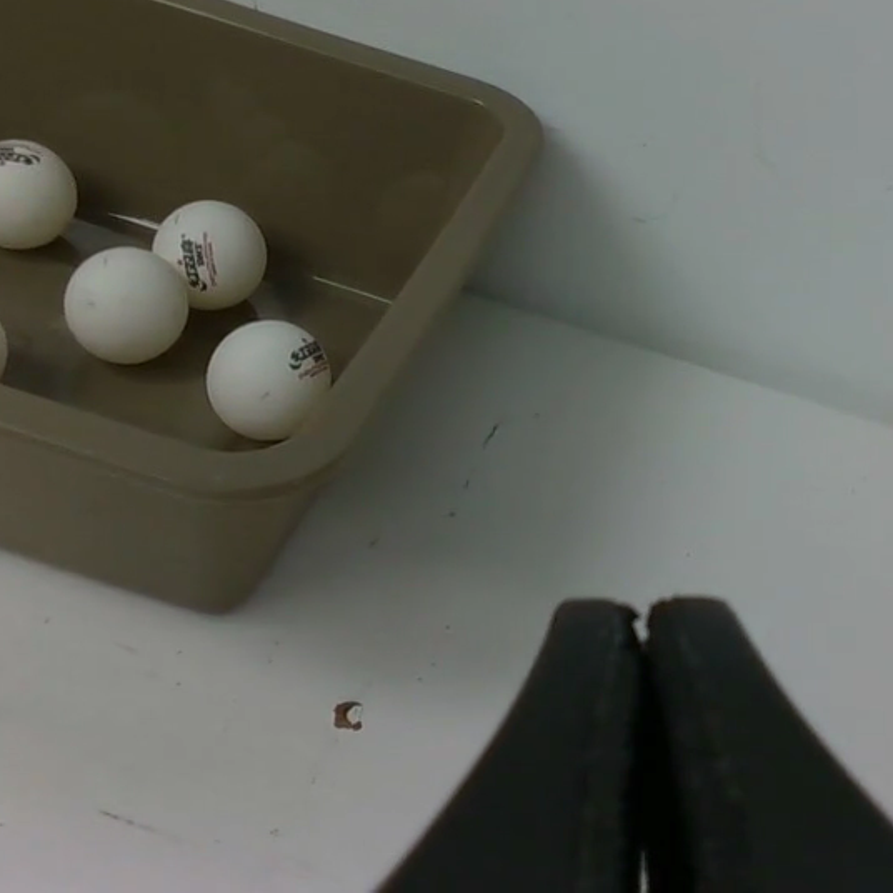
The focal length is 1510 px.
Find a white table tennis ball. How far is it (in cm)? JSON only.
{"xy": [270, 374], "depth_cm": 48.9}
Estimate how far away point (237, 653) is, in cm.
44.4
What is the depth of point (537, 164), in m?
0.565
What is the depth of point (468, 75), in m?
0.551
